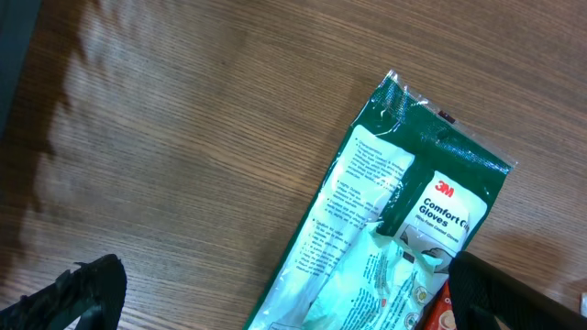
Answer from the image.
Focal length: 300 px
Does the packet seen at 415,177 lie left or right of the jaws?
right

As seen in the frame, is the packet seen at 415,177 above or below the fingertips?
above

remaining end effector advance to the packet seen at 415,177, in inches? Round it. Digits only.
5

